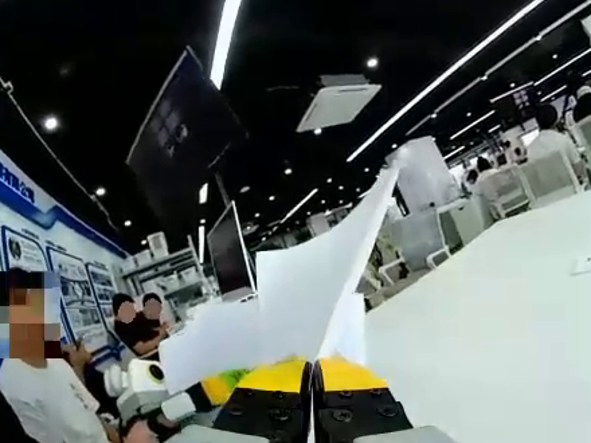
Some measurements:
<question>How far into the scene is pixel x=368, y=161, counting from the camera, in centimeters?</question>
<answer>553.7 cm</answer>
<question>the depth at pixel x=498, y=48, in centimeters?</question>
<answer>313.7 cm</answer>
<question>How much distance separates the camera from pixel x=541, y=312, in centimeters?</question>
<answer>23.4 cm</answer>
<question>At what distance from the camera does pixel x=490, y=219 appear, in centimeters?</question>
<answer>290.0 cm</answer>
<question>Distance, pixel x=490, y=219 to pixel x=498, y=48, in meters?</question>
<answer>3.067 m</answer>
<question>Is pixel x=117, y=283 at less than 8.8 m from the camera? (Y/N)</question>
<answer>Y</answer>
